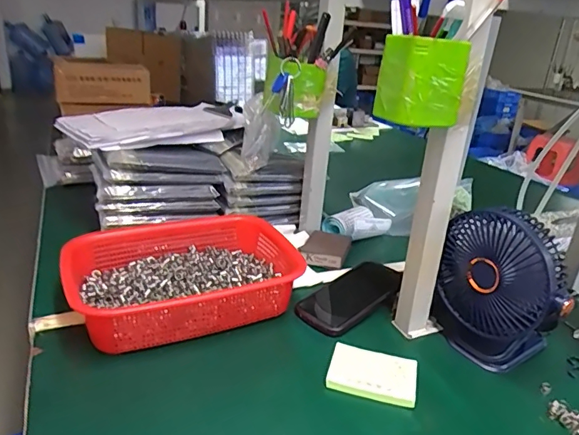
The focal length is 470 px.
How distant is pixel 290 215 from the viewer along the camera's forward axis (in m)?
0.881

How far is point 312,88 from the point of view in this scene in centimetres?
73.1

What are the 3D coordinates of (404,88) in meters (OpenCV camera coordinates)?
(0.113, -0.127, 0.459)

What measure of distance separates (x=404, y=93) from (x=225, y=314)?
32.9 cm

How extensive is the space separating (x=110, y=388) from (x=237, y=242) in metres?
0.306

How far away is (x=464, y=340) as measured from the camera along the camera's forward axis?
0.593m

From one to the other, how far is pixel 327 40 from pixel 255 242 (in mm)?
335

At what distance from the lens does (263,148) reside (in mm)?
838

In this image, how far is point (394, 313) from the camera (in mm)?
649

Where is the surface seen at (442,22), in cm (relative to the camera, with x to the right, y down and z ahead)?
(14.1, -17.9, 42.8)

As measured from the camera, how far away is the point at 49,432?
17.34 inches

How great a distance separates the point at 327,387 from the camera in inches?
20.18

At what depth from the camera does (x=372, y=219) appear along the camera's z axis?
0.880 meters

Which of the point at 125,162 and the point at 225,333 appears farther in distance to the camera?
the point at 125,162

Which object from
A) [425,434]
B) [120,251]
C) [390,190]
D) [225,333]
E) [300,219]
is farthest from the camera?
[390,190]

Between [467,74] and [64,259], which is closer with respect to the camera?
[467,74]

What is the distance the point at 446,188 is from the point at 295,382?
27.9 centimetres

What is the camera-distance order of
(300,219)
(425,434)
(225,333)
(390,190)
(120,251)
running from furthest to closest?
(390,190)
(300,219)
(120,251)
(225,333)
(425,434)

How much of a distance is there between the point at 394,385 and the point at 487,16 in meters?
0.395

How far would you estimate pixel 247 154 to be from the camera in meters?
0.823

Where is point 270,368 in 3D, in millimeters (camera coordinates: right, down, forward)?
(-21, 172, 535)

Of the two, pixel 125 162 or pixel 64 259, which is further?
pixel 125 162

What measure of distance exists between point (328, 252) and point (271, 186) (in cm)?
16.0
